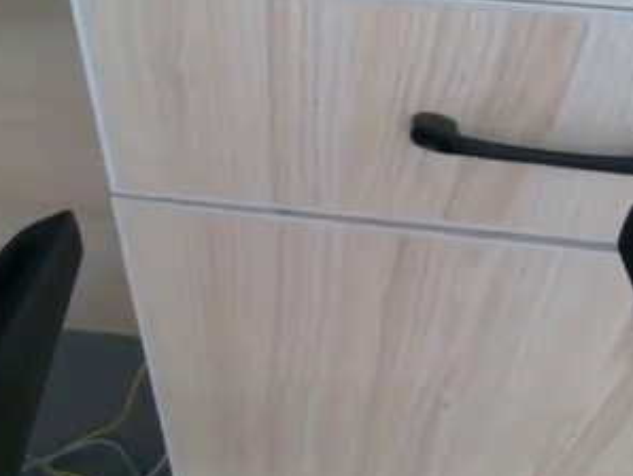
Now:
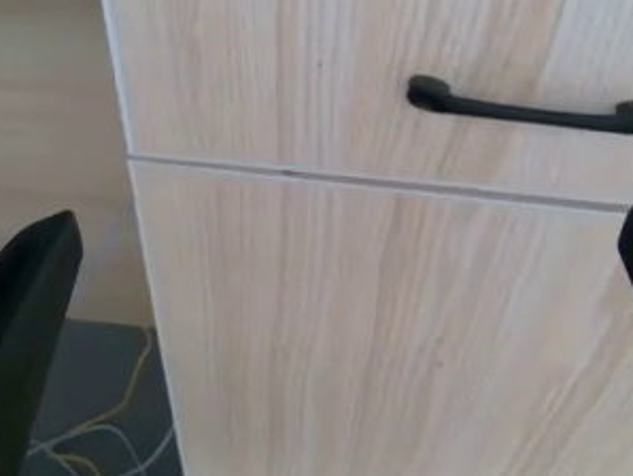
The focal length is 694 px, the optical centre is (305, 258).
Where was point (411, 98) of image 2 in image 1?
[414, 138]
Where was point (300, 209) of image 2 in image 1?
[296, 248]
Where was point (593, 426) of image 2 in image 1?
[607, 463]
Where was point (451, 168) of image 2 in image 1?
[458, 209]
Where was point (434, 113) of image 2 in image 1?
[440, 153]
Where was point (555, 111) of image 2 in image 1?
[573, 153]
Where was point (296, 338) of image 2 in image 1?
[294, 376]
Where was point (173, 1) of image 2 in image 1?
[154, 34]
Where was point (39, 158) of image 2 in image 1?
[36, 170]
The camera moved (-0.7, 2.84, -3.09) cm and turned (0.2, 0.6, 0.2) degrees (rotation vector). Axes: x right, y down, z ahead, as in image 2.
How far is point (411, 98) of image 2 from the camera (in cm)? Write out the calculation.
Same point in image 1: (414, 138)
Lens distortion: small
With the camera's turn undone = (414, 138) rotated by (-0.2, -0.6, -0.2) degrees = (406, 140)
Disparity in y = 140 - 98 = 42 px
Pixels from centre = 140 - 258 = -118 px
Depth = (focal length · move down - pixels from centre · move ahead) / disparity = (694 · 2.84 - (-118) · (-3.09)) / 42 = (1970.96 - 364.62) / 42 = 1606.34 / 42 = 38.2 cm
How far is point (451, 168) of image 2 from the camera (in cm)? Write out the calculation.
Same point in image 1: (458, 209)
Lens distortion: small
With the camera's turn undone = (458, 209) rotated by (-0.2, -0.6, -0.2) degrees = (450, 211)
Disparity in y = 211 - 168 = 43 px
Pixels from centre = 211 - 258 = -47 px
Depth = (focal length · move down - pixels from centre · move ahead) / disparity = (694 · 2.84 - (-47) · (-3.09)) / 43 = (1970.96 - 145.23) / 43 = 1825.73 / 43 = 42.5 cm
